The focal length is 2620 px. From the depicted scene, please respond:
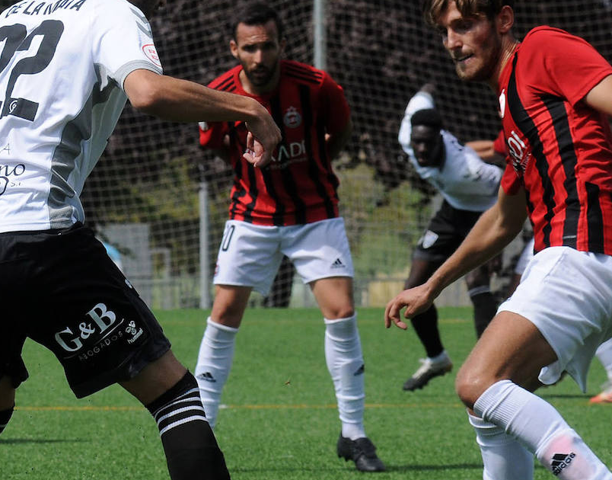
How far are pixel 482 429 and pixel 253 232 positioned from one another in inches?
200

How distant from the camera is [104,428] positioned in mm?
14912

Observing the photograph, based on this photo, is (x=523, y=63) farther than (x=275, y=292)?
No

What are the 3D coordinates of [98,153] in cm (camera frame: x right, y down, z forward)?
(-57, -24, 718)

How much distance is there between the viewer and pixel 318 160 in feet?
42.6

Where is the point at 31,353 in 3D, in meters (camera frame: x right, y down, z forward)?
(-2.36, 0.97, 22.46)

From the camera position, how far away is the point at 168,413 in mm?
7004

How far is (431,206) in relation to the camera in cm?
3912

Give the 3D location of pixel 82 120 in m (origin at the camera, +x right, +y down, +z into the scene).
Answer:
(-0.58, -0.31, 6.84)

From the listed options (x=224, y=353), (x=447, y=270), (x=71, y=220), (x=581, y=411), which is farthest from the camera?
(x=581, y=411)

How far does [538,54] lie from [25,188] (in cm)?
171

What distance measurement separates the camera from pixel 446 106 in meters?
38.6

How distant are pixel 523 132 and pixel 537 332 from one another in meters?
0.75

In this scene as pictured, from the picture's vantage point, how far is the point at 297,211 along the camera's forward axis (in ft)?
42.2

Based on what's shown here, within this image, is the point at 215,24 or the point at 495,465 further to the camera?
the point at 215,24

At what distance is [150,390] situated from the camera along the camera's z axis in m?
6.98

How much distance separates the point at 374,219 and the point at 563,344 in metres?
30.5

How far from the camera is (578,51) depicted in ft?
24.6

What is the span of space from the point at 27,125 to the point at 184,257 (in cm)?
3291

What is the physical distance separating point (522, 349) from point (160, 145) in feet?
107

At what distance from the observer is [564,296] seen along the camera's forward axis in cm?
732

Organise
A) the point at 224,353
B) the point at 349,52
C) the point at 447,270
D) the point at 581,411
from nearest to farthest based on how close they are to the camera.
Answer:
1. the point at 447,270
2. the point at 224,353
3. the point at 581,411
4. the point at 349,52

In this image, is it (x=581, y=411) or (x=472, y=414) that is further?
(x=581, y=411)
